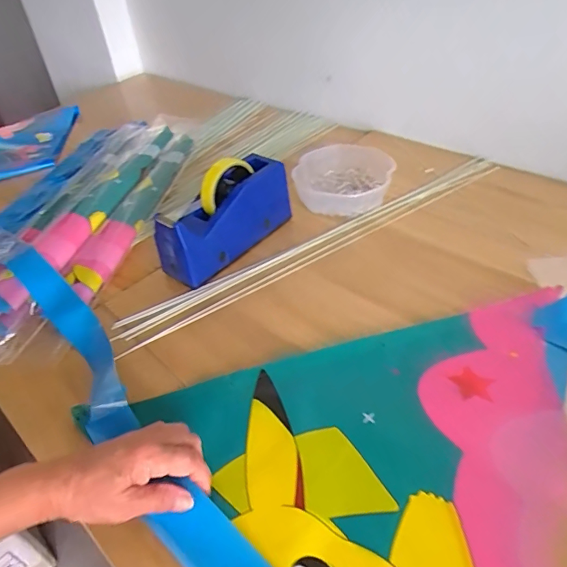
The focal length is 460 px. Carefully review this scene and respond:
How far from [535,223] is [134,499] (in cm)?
59.2

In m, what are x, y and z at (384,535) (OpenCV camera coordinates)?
(0.080, 0.201, 0.370)

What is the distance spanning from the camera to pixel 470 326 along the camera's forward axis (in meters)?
0.51

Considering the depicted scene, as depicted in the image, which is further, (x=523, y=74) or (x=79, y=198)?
(x=523, y=74)

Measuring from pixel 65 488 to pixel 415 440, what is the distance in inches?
11.66

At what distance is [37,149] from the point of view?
1.05 m

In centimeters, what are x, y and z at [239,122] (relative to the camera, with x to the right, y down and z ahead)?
(-9.4, -34.5, 99.2)

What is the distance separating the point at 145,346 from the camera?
0.54m

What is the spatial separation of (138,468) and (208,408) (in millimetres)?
109

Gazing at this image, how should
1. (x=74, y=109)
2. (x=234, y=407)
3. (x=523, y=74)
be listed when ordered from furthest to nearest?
(x=523, y=74) > (x=74, y=109) > (x=234, y=407)

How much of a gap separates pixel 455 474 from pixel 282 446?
152 mm

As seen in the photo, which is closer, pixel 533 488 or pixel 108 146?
pixel 533 488

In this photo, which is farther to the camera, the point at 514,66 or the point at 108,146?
the point at 514,66

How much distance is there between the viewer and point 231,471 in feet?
1.37

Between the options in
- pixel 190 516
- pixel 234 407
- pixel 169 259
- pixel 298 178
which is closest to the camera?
pixel 190 516

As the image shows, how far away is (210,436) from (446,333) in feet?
0.88

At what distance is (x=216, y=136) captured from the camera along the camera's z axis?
95.7 centimetres

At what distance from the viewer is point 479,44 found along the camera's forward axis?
1709mm

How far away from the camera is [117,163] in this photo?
840 mm

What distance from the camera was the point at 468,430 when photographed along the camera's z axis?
430 millimetres

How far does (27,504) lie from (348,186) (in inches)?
23.63

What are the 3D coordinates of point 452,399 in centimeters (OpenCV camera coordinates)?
(16.6, 11.4, 45.3)

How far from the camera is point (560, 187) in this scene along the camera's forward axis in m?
0.70
